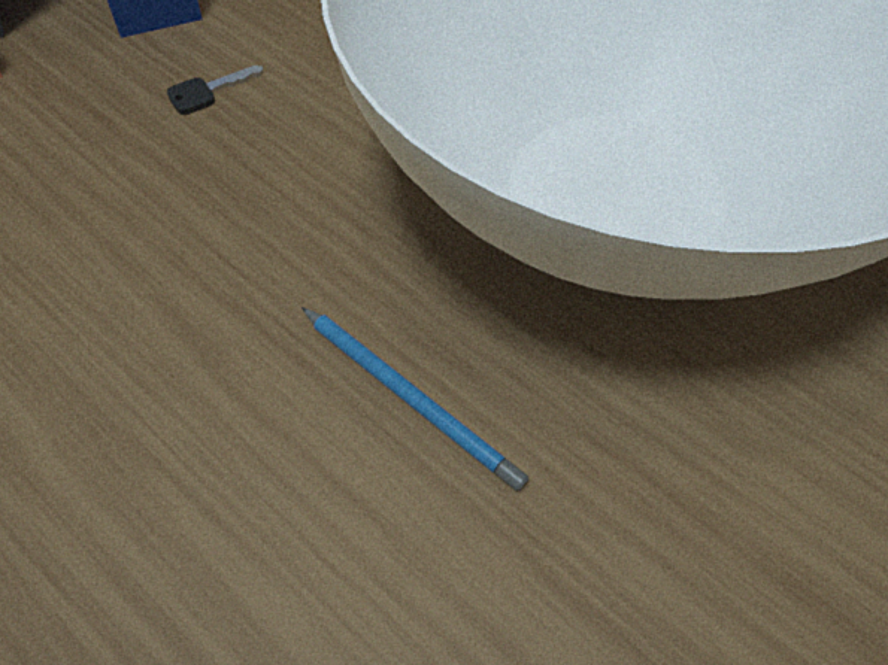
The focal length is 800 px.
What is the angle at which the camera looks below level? Approximately 56°
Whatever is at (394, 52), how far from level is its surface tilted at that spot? Approximately 54°
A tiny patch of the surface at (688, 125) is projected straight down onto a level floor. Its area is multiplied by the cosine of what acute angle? Approximately 42°
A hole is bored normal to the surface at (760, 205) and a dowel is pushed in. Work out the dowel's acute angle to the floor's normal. Approximately 42°
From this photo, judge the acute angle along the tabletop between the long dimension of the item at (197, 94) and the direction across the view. Approximately 33°
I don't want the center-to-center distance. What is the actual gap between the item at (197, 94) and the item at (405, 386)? Approximately 138 mm
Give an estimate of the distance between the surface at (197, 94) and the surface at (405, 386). Approximately 201 mm
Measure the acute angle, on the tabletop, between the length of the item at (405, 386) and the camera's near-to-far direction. Approximately 50°
